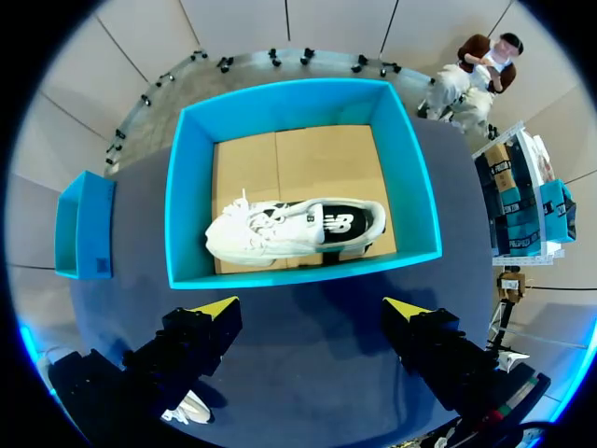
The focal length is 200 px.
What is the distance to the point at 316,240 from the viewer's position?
24.3 cm

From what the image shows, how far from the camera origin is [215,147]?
1.230 ft

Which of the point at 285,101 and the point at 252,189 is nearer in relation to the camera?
the point at 285,101

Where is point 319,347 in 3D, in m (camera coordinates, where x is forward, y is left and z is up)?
(0.335, -0.016, -0.230)

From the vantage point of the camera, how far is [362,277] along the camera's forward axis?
353 mm

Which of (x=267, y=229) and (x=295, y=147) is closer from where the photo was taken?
(x=267, y=229)

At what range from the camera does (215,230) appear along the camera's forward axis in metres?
0.290

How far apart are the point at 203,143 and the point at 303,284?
13.47 inches

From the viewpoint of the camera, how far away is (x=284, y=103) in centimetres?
29.5

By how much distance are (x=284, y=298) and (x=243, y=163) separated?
0.914 ft

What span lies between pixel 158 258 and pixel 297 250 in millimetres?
353

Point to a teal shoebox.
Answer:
[298,272]

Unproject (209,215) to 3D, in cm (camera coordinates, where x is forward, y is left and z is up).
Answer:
(35.2, 20.2, 2.9)

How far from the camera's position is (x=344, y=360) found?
1.085 feet

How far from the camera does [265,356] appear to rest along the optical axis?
33.1 cm

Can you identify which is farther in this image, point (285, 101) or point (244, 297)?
point (244, 297)

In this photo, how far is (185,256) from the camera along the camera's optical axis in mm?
252

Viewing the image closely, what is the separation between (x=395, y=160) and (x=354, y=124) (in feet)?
0.475
